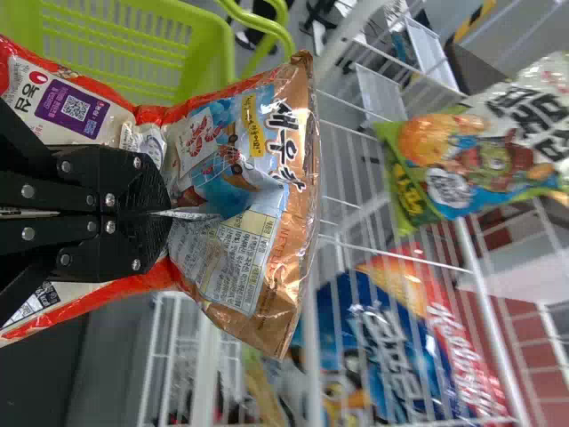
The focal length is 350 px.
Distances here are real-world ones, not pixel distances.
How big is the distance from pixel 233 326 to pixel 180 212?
0.185ft

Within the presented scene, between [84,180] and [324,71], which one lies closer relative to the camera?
[84,180]

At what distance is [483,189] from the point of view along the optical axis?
1.181 ft

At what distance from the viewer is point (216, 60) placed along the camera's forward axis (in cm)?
41.5

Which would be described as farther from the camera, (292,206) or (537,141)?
(537,141)

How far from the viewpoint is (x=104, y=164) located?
128 millimetres

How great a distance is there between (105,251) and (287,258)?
0.233 feet

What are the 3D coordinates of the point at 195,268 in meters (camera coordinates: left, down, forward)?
(0.042, 0.026, 0.158)

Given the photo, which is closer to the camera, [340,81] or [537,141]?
[537,141]

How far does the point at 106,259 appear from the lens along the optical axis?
13.0 cm

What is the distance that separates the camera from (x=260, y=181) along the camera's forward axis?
0.514 feet

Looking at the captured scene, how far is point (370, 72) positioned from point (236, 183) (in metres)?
2.396

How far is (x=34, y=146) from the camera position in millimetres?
106

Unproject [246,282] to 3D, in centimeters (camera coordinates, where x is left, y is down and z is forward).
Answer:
(1.7, 2.9, 14.4)

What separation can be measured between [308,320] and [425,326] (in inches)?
6.14

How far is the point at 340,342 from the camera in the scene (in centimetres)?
40.0

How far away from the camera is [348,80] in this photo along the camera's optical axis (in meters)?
2.290
